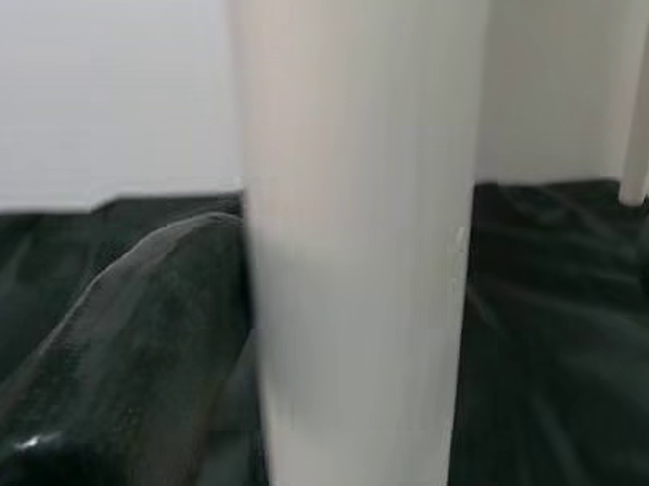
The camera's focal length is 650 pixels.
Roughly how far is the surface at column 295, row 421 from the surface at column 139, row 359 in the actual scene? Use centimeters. 3.9
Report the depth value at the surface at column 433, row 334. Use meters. 0.097
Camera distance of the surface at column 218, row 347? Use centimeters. 8.1
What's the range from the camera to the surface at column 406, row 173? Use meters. 0.084
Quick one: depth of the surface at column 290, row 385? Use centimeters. 9.6
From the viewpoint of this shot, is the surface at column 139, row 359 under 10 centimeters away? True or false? true
